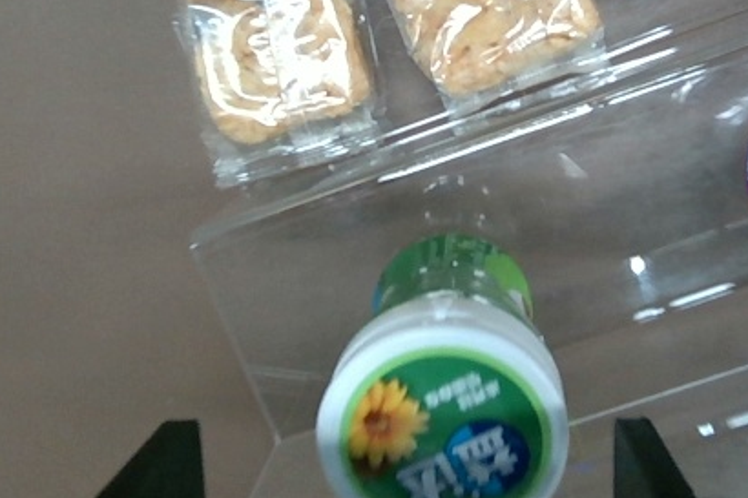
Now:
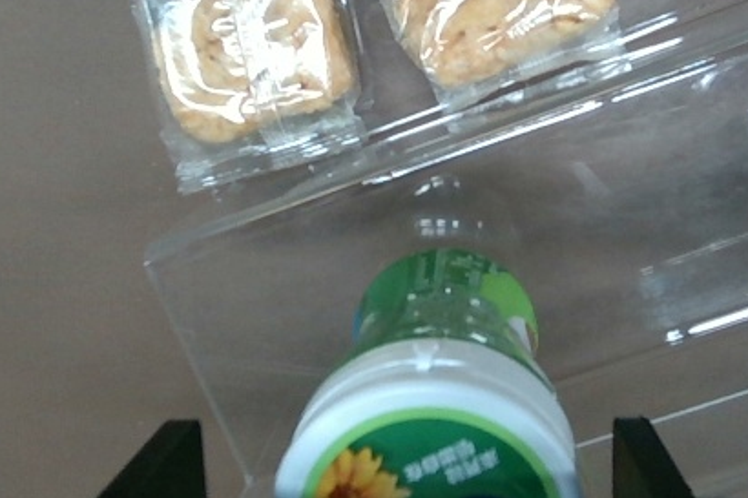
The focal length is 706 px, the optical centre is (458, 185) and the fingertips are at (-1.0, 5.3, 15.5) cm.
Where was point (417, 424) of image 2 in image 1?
[434, 361]
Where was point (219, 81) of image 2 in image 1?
[254, 89]
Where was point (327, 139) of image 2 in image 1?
[347, 141]
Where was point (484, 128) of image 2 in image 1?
[486, 131]
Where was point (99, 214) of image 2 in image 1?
[139, 209]
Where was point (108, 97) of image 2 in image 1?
[147, 104]
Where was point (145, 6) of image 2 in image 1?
[189, 23]
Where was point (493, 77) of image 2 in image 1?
[494, 87]
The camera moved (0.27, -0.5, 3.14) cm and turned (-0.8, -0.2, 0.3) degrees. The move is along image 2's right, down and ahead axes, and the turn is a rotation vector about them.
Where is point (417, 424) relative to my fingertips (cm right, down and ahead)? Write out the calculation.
In image 1: (434, 361)
Lens distortion: small
With the camera's turn undone = (434, 361) rotated by (0.8, 0.2, -0.3) degrees = (437, 351)
Disparity in y = 351 - 424 = -73 px
Pixels from centre = 351 - 185 = 166 px
Depth = (focal length * move down - pixels from centre * move ahead) / disparity = (706 * (-0.5) - 166 * 3.14) / (-73) = (-353 - 521.24) / (-73) = -874.24 / (-73) = 12.0 cm
Right of the camera = (x - centre x) * depth / focal length = (417 - 458) * 12.0 / 706 = -0.7 cm
Down from the camera = (y - centre y) * depth / focal length = (424 - 185) * 12.0 / 706 = 4.1 cm
Offset = (right, down, depth) - fingertips = (-0.7, 4.1, 12.0) - (-1.0, 5.3, 15.5) = (0.3, -1.2, -3.5) cm
If I closed now, would that point be between the fingertips? maybe
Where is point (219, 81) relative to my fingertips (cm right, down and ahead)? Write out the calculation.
In image 1: (254, 89)
Lens distortion: small
With the camera's turn undone = (254, 89) rotated by (0.8, 0.2, -0.3) degrees = (256, 80)
Disparity in x = 256 - 219 = 37 px
Pixels from centre = 256 - 458 = -202 px
Depth = (focal length * move right - pixels from centre * move ahead) / disparity = (706 * 0.27 - (-202) * 3.14) / 37 = (190.62 - (-634.28)) / 37 = 824.9 / 37 = 22.3 cm
Right of the camera = (x - centre x) * depth / focal length = (219 - 458) * 22.3 / 706 = -7.5 cm
Down from the camera = (y - centre y) * depth / focal length = (81 - 185) * 22.3 / 706 = -3.3 cm
Offset = (right, down, depth) - fingertips = (-7.5, -3.3, 22.3) - (-1.0, 5.3, 15.5) = (-6.5, -8.6, 6.8) cm
If I closed now, would that point be between the fingertips? no
